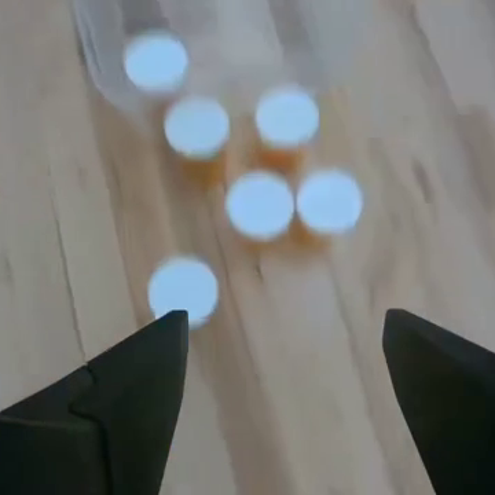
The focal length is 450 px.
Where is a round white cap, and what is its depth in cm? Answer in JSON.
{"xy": [330, 193], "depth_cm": 30.1}
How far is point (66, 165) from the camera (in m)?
0.37
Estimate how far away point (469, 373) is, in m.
0.07
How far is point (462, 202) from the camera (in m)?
0.37
